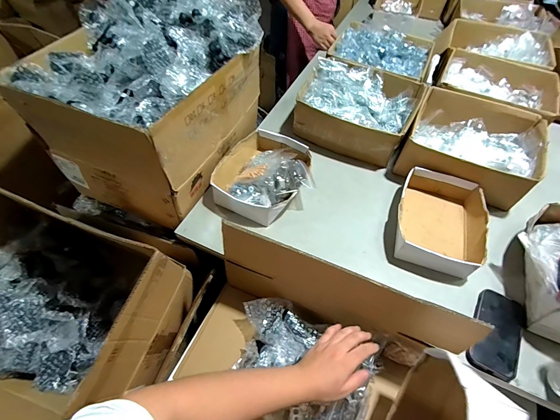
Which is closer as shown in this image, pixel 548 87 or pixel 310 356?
pixel 310 356

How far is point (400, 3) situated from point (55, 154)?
141.8 centimetres

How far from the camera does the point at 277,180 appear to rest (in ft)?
2.36

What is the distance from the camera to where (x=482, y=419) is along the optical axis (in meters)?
0.32

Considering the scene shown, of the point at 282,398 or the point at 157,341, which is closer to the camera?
the point at 282,398

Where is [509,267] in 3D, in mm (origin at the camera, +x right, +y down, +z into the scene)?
(522, 130, 655)

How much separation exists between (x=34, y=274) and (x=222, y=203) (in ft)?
1.68

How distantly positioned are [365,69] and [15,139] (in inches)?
39.87

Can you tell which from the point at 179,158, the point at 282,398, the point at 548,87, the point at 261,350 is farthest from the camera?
the point at 548,87

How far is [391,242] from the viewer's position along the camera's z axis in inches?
26.86

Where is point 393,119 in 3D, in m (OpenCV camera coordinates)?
(0.344, -0.272, 0.894)

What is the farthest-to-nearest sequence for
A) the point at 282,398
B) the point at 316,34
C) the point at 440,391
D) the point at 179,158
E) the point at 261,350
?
1. the point at 316,34
2. the point at 179,158
3. the point at 261,350
4. the point at 440,391
5. the point at 282,398

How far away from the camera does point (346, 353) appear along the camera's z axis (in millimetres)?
471

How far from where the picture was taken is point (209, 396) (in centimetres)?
35.4

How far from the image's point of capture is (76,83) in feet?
2.17

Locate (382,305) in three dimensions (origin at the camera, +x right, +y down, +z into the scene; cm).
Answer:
(22.7, 20.9, 63.5)

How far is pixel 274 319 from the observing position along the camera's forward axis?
23.37 inches

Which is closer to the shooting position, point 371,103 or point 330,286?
point 330,286

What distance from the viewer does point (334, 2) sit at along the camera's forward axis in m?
1.28

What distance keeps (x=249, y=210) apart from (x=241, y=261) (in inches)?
4.92

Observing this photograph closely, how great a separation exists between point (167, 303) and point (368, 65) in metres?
0.88

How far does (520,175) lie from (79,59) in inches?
40.96

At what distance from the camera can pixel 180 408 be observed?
328 mm
